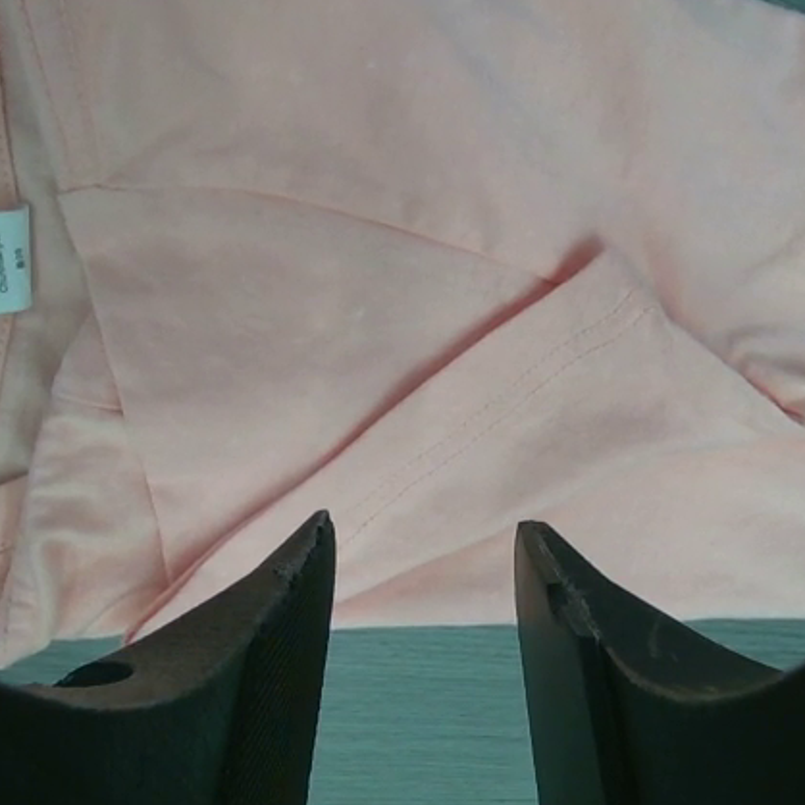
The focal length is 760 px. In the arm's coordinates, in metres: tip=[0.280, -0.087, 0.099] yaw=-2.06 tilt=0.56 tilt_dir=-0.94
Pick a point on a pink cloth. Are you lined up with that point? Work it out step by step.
Pink cloth: at (648, 264)
Where the gripper would land: (354, 397)
Offset right in the picture: about 0.094 m
Offset up in the picture: about 0.036 m
Picture right, in the arm's axes = (cos(yaw), sin(yaw)) = (cos(-2.06), sin(-2.06)) = (-0.470, -0.883)
Picture up, in the arm's axes = (-sin(yaw), cos(yaw)) = (0.883, -0.470)
Move = offset right * picture right + offset up * picture up = 0.094 * (-0.470, -0.883) + 0.036 * (0.883, -0.470) = (-0.012, -0.100) m
Target = tip + move = (0.280, -0.087) + (-0.012, -0.100) = (0.268, -0.187) m
Distance to move = sqrt((-0.012)^2 + (-0.100)^2) = 0.101 m
Lined up (within 0.02 m)? 0.101 >= 0.02, so no
